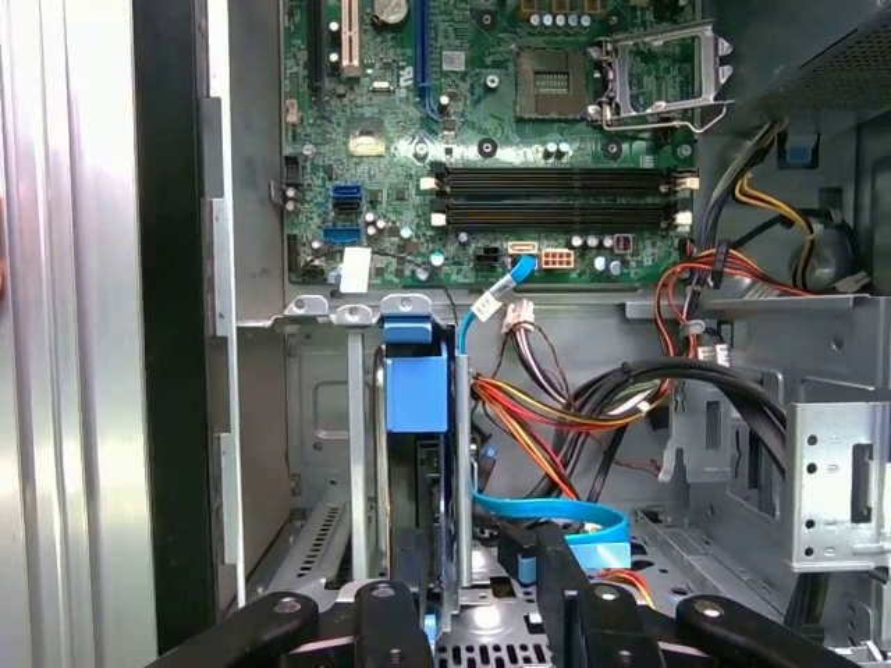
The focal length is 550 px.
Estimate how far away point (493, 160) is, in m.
0.33
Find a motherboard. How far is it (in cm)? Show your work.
Position in the image: (450, 149)
Endpoints: (285, 141), (694, 145)
Apparent size = sqrt((694 - 285)^2 + (145 - 141)^2) = 409 px
Real size ≈ 24.6 cm
Depth = focal length * real size / apparent size = 550 * 24.6 / 409 = 33.1 cm
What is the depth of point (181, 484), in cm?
17.5
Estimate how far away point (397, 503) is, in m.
0.20
